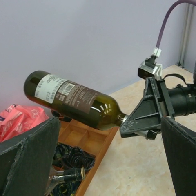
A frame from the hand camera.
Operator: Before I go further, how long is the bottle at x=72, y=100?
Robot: 224 millimetres
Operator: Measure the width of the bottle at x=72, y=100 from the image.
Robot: 69 millimetres
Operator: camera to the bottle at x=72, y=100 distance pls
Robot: 343 millimetres
